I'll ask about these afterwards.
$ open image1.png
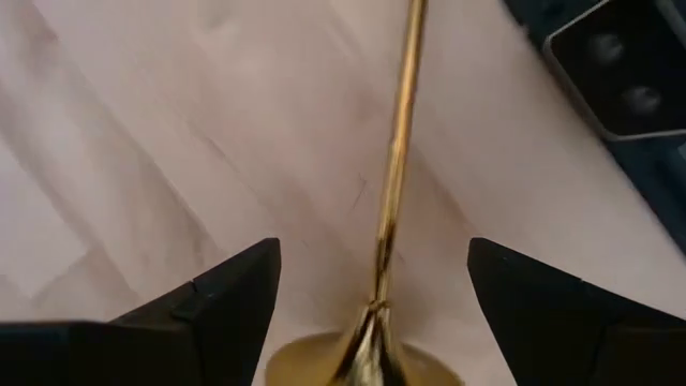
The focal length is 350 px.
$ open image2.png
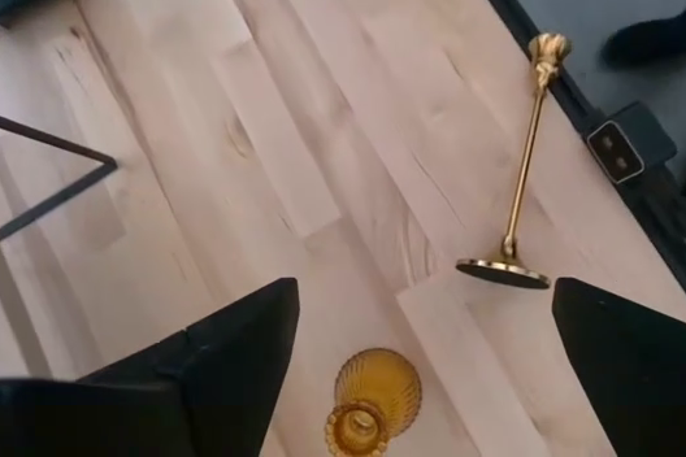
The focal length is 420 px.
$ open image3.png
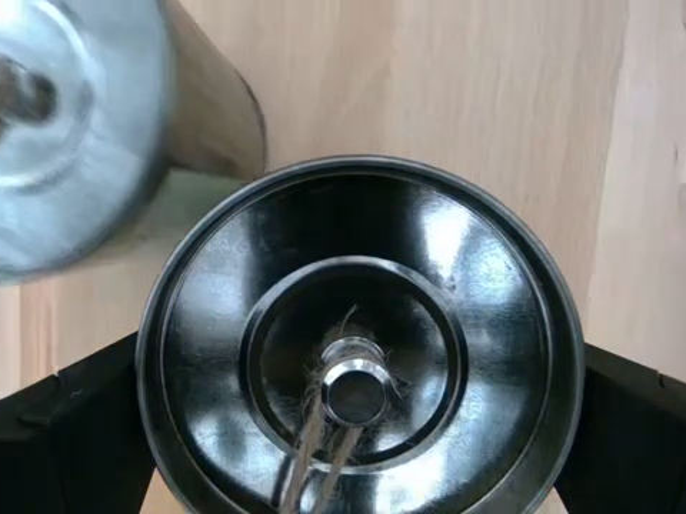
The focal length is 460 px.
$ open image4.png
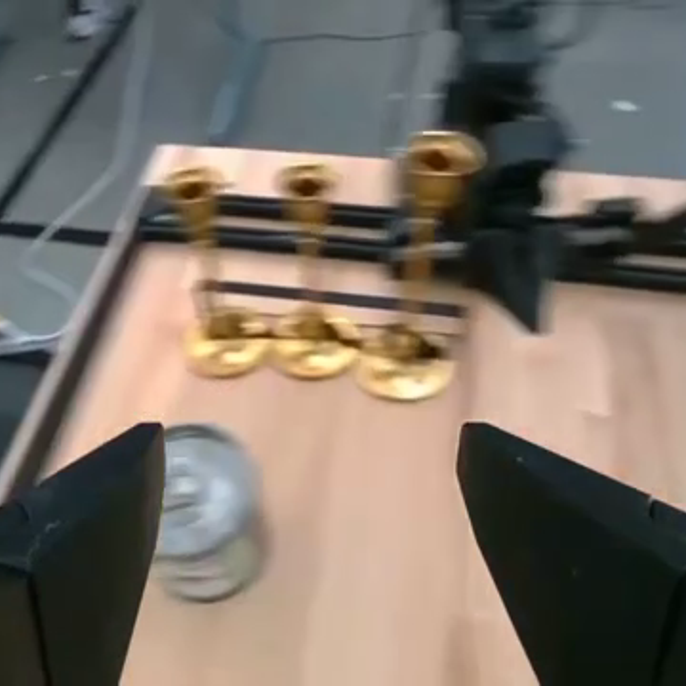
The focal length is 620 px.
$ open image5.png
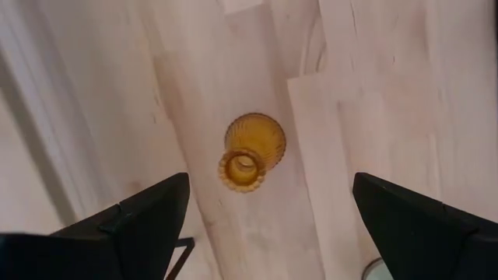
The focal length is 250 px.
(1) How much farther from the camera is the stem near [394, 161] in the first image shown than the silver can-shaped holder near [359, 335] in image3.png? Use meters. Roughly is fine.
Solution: 0.06 meters
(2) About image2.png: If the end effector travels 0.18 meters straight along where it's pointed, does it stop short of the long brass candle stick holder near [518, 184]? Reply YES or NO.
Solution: YES
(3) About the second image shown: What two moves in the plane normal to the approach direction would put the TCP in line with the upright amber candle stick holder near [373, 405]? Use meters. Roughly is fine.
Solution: Left 0.02 meters / down 0.13 meters
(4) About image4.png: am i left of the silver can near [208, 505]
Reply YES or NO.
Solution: NO
